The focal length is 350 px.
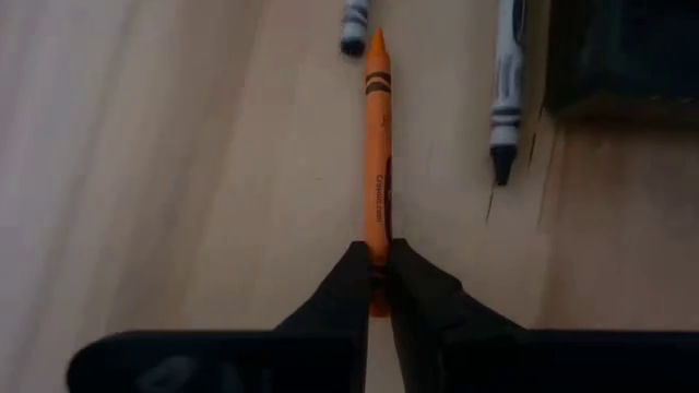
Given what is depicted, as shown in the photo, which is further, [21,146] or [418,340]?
[21,146]

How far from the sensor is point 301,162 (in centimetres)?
12.1

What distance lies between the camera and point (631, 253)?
0.362 ft

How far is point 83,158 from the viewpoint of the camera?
0.414 ft

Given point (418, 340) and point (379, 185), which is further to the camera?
point (379, 185)

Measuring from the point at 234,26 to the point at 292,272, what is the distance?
0.299ft

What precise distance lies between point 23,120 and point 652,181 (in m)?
0.220

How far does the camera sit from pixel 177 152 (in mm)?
124

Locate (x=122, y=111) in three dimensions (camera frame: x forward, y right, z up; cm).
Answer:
(12.7, -8.3, 3.2)

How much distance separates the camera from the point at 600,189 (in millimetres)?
113

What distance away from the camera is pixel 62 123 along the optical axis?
0.421ft

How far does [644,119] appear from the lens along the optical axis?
0.363 feet

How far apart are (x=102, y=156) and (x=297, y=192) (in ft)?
0.239

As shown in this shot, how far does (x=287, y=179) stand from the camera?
0.394ft

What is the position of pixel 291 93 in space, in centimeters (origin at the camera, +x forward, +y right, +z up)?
(12.4, -2.1, 3.7)

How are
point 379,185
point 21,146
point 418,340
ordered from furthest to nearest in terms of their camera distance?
1. point 21,146
2. point 379,185
3. point 418,340

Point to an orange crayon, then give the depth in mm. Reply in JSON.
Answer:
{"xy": [376, 153], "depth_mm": 109}

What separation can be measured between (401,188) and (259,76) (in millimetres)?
64
